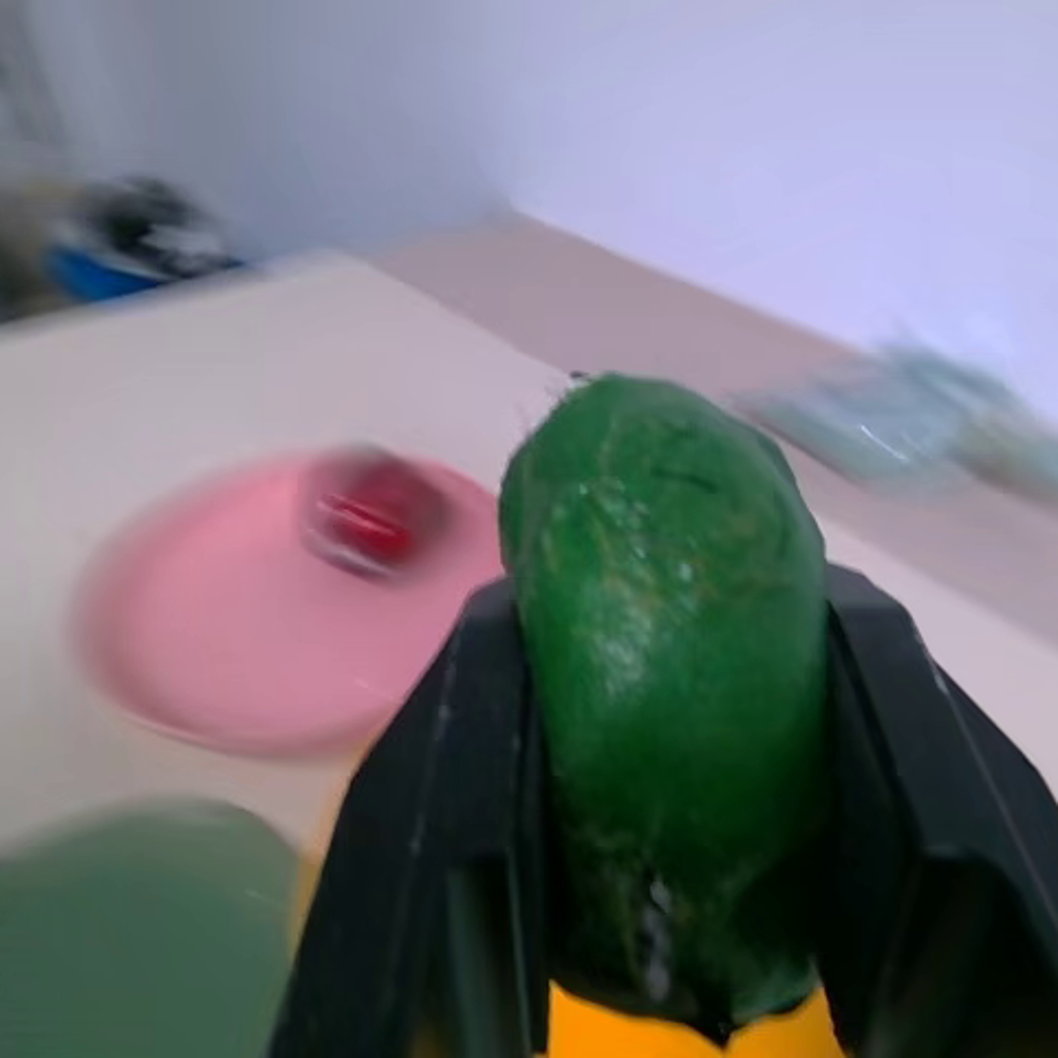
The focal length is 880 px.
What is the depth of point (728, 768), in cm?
6.3
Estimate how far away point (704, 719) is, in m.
0.06
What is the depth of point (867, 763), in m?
0.06
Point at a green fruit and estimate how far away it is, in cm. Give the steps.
Pixel: (660, 534)
Edges: (544, 721), (822, 686)
Apparent size = sqrt((822 - 544)^2 + (721 - 686)^2) = 280 px
Real size: about 2.2 cm
Distance = focal length * real size / apparent size = 880 * 2.2 / 280 = 6.9 cm
